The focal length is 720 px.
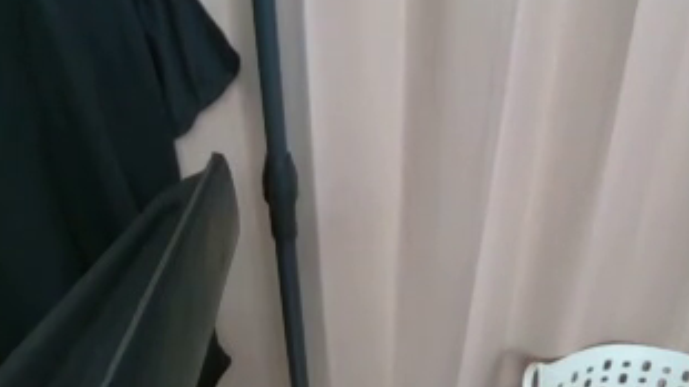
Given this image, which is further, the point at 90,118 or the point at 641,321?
the point at 641,321

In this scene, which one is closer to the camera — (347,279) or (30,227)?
(30,227)

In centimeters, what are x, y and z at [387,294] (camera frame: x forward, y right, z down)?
(111.9, 7.0, 15.9)

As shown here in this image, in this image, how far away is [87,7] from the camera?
2.379ft

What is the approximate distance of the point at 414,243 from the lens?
1.043 meters

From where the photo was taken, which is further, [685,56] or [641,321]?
[641,321]

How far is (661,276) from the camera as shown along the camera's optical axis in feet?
3.510

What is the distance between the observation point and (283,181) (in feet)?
2.295

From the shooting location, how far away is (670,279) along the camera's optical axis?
1070 mm

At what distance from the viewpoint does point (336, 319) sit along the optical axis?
114.9cm

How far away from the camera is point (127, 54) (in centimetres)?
78.1

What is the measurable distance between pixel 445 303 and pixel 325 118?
1.205 ft

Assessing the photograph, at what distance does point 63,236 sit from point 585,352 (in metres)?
0.838

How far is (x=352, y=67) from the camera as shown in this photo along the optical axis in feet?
2.889

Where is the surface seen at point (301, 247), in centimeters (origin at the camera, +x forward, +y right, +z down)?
(105.4, -5.9, 8.0)

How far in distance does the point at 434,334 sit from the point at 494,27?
0.537 meters

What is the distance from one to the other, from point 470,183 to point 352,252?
0.216 metres

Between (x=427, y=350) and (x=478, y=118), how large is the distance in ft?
1.495

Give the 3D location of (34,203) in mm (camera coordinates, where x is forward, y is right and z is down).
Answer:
(765, -307, 11)

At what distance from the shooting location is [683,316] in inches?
44.31

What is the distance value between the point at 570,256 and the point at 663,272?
16.4 centimetres
